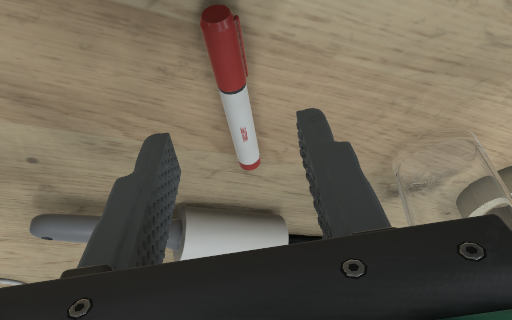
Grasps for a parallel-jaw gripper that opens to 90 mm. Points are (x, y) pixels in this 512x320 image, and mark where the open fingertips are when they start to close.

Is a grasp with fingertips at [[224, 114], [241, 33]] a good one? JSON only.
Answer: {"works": false, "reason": "too_narrow"}

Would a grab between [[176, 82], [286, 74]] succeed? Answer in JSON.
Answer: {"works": true}

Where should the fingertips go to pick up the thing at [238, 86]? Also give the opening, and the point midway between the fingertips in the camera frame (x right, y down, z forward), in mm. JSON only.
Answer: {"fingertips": [[206, 103], [266, 93]], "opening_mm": 39, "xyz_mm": [-13, -39, 255]}

